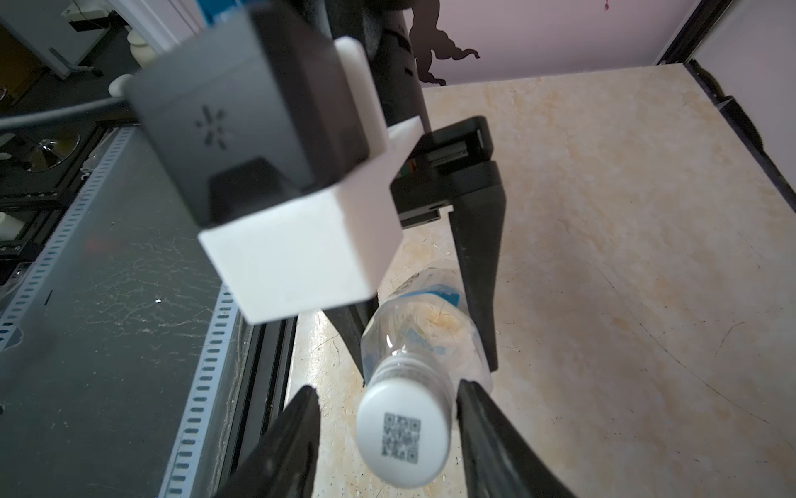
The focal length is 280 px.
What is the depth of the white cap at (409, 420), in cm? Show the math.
True span ≈ 2.9 cm
Opposite edges: (357, 416), (450, 424)
Span in the image = √((450 − 357)² + (424 − 416)²) = 93 px
Distance from the camera = focal length × true span ÷ span in the image = 280 × 2.9 ÷ 93 = 8.7 cm
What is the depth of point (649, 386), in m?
0.316
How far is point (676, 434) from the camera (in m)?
0.295
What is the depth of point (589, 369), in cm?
33.0
